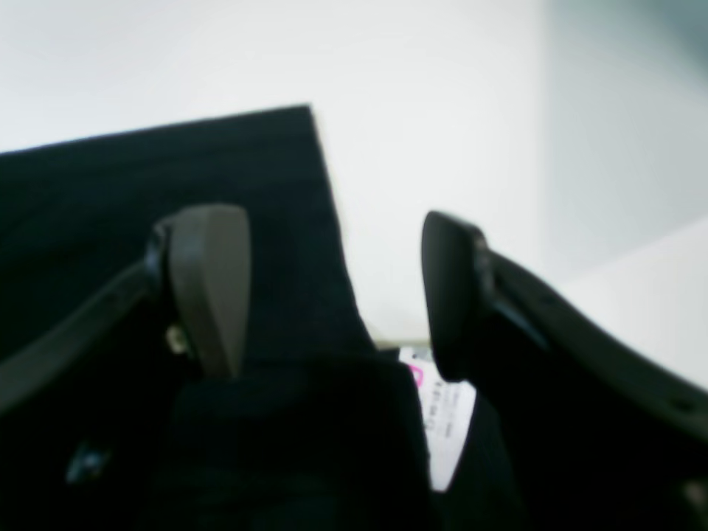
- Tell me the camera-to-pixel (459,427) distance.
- approx. 17.7 cm
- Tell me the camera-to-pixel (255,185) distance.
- approx. 18.7 cm
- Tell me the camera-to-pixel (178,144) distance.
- approx. 18.7 cm
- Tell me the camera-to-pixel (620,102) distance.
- approx. 20.8 cm
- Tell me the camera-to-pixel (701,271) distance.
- approx. 19.6 cm
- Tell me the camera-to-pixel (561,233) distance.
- approx. 19.4 cm
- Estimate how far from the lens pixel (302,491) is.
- approx. 16.4 cm
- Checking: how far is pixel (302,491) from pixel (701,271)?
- approx. 20.7 cm
